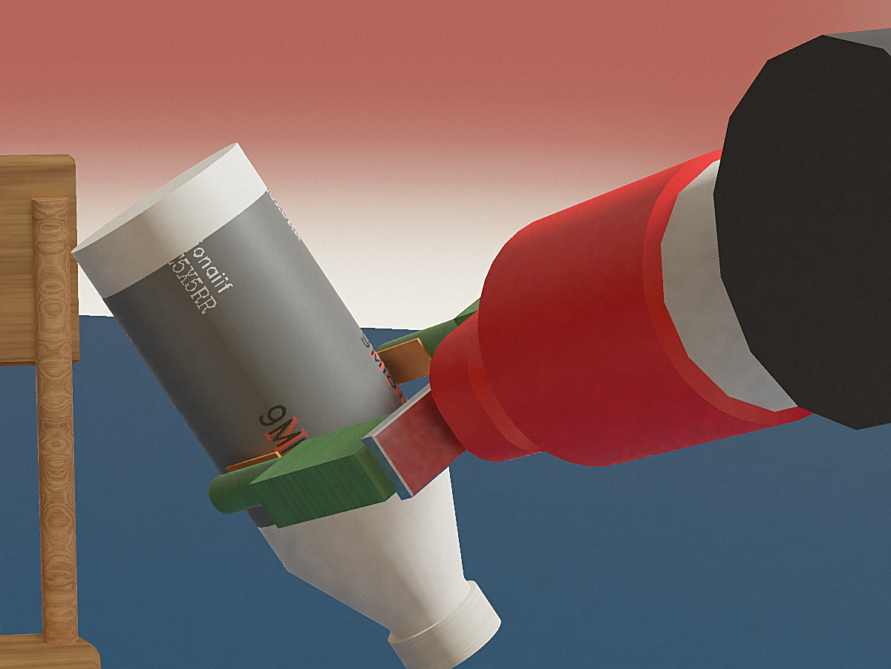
Depth-wise, the spot at pixel (103, 509) or the spot at pixel (289, 280): which comes first? The spot at pixel (289, 280).
Looking at this photo, would you say the spot at pixel (889, 559) is nearer to the camera than the spot at pixel (458, 321)? No.
Range to the bottle at (281, 389)? 699 millimeters.
